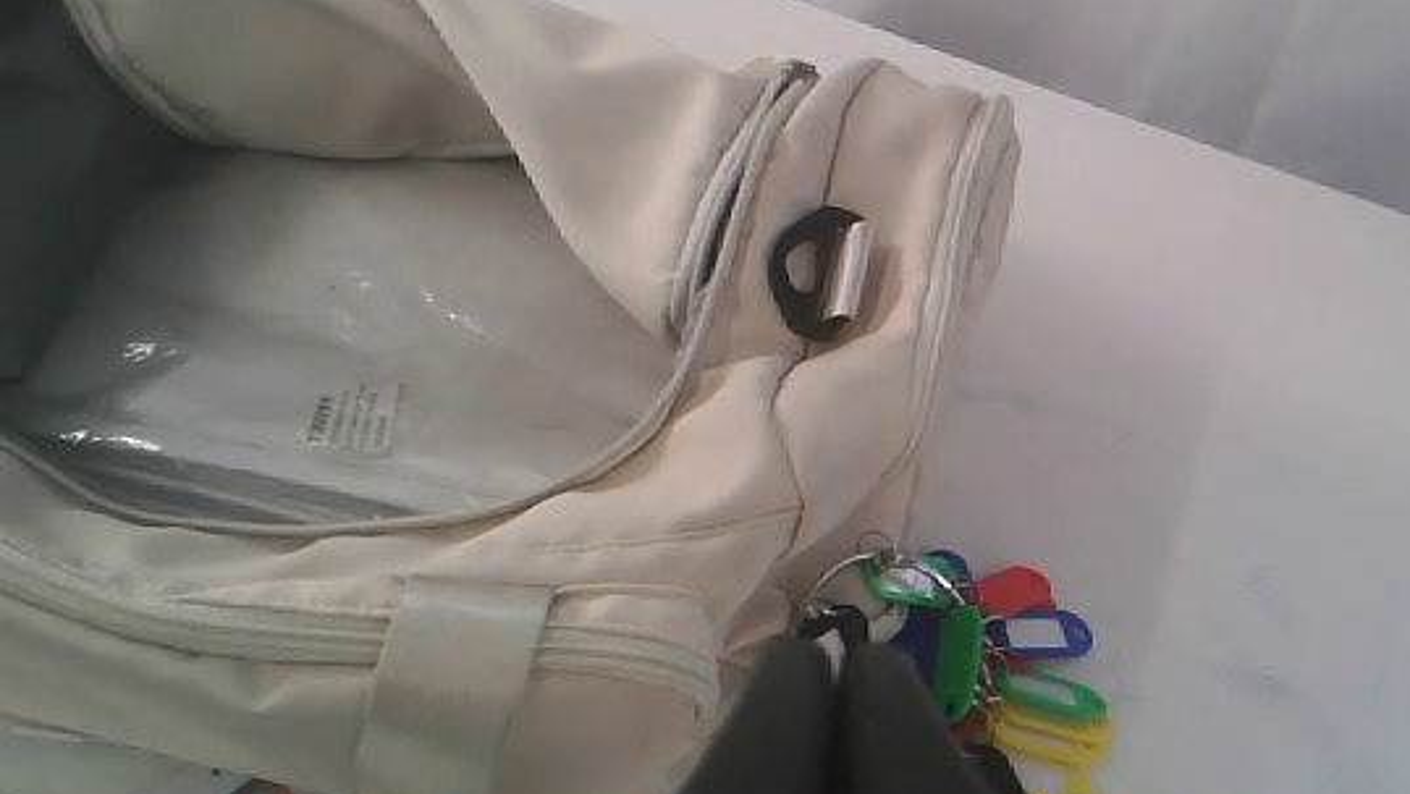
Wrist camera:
Prompt: Exceeds 6 cm in width: the white printed label at column 352, row 420?
Response: Nope.

Prompt: The bag is how far from the camera?
Response: 50.5 cm.

Prompt: distance camera the white printed label at column 352, row 420
Response: 46.6 cm.

